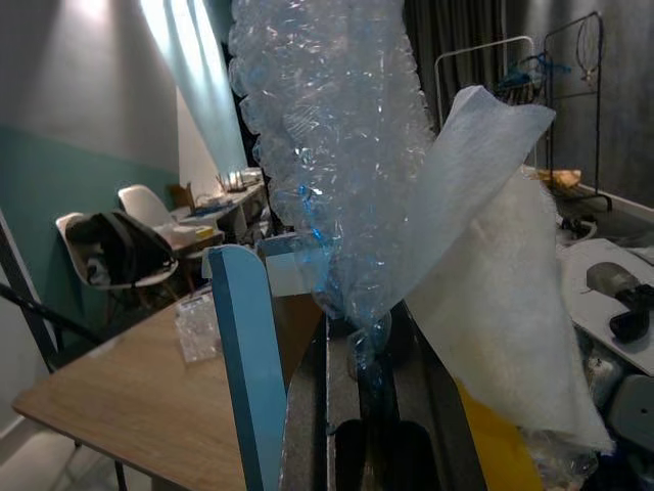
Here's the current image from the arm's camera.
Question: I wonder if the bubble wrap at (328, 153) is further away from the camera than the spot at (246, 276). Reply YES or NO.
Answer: NO

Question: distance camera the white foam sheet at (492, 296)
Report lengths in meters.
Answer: 0.108m

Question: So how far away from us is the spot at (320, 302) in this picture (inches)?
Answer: 3.3in

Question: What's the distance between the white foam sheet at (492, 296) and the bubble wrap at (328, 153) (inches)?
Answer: 2.2in

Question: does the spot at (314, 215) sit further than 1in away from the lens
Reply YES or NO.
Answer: YES

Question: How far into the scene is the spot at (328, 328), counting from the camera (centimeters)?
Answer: 7.9cm

